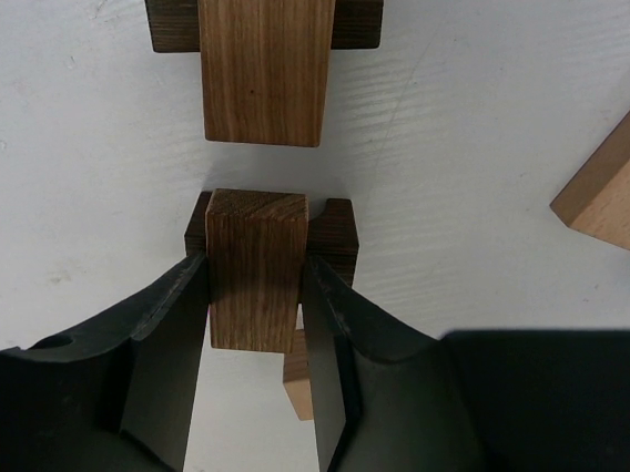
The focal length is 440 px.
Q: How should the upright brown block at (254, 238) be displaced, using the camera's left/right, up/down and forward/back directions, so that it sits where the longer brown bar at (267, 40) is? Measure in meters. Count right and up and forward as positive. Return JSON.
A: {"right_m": 0.004, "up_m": 0.047, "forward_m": -0.031}
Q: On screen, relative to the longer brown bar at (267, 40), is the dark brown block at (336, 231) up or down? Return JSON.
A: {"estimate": "down"}
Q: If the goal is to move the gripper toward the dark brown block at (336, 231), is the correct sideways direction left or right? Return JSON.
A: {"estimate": "right"}
